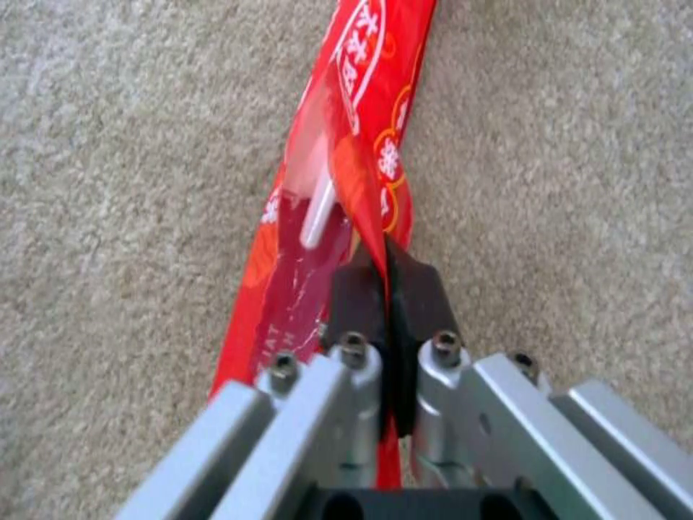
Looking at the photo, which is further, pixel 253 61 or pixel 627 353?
pixel 253 61

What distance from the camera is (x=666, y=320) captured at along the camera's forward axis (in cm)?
12.0

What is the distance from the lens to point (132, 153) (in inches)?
5.78

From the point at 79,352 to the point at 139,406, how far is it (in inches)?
1.22

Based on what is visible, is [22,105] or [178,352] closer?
[178,352]

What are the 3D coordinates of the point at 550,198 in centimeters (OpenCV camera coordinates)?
(7.6, -1.7, 13.1)

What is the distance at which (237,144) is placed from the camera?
0.142 m

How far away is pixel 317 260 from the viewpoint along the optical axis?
12.8 centimetres

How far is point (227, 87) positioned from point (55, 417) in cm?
11.7

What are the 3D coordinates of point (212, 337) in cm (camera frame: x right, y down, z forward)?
(-5.1, 2.2, 13.0)

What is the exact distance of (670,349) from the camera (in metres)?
0.118

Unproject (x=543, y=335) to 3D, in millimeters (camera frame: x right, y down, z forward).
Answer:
(69, 20, 123)

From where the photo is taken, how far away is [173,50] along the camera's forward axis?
15.4cm

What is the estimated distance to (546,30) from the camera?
143mm

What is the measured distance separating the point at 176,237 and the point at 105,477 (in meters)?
0.070

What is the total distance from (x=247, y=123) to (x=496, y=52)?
105 mm

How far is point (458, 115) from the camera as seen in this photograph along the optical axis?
0.459 feet

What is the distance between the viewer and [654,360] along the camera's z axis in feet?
0.386

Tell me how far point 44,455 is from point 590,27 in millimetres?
247

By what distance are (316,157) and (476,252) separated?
65mm
